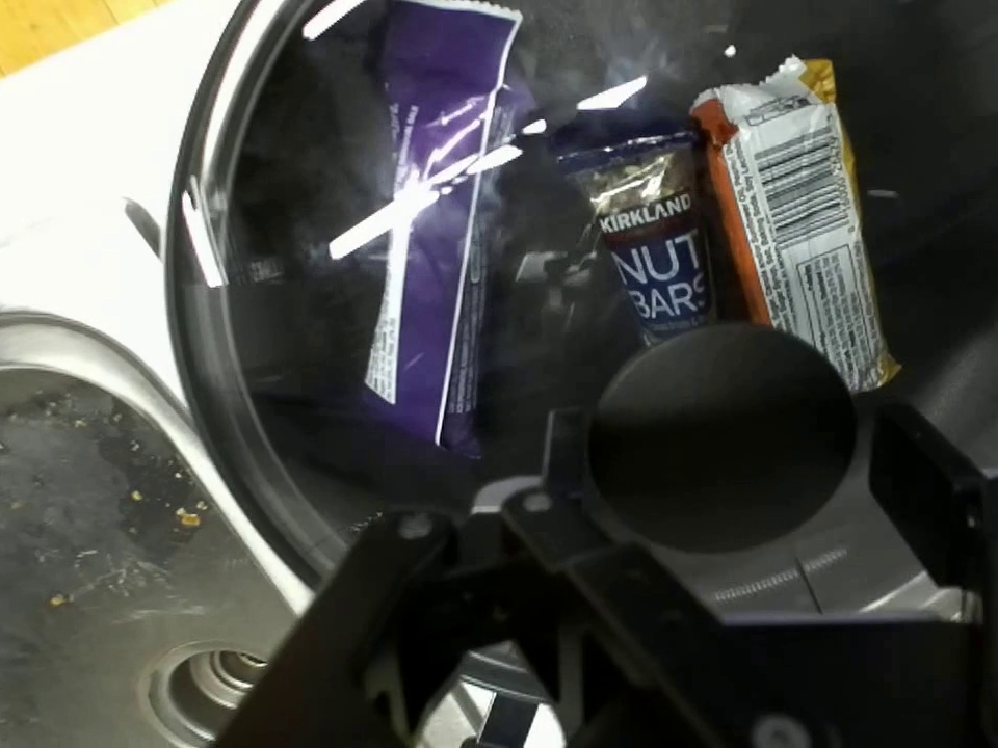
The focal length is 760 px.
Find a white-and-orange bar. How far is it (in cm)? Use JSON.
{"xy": [797, 209], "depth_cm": 22.8}
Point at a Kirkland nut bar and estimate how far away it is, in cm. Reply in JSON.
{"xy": [652, 249], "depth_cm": 24.0}
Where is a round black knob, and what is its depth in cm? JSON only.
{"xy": [723, 436], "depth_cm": 16.3}
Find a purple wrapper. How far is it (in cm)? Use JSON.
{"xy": [434, 229], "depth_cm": 23.4}
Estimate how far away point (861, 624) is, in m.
0.10
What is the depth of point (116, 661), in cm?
50.4
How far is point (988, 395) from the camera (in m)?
0.27
